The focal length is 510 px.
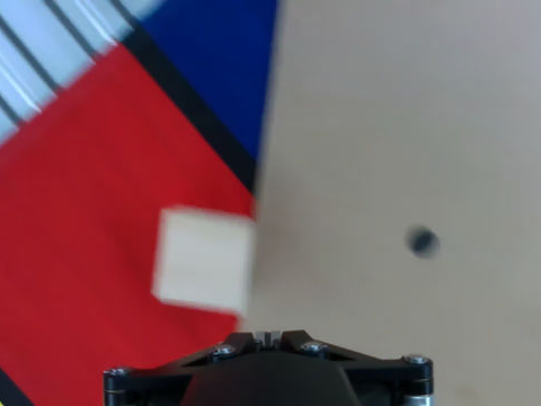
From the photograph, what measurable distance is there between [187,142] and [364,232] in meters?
0.154

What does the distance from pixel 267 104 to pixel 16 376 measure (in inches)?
11.39

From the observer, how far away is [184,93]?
15.28 inches

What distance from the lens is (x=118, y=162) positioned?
38.8 centimetres

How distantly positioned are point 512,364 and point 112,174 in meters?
0.347

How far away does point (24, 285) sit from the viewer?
393 millimetres

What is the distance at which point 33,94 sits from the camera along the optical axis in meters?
0.382

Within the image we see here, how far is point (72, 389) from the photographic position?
401mm

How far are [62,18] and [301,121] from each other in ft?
0.630

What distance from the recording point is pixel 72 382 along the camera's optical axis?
1.315ft

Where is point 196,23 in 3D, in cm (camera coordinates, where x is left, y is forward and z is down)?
(5.6, 38.6, -13.5)

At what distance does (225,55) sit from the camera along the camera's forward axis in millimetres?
389

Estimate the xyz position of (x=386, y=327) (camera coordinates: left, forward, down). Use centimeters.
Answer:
(-9.1, 40.1, 9.8)

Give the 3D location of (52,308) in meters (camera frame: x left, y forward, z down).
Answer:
(0.169, 0.396, 0.082)

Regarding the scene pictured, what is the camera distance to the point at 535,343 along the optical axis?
15.91 inches

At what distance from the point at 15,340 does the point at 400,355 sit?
30.2 centimetres

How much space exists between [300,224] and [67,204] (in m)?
0.179

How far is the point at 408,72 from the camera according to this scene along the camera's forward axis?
39.4 cm
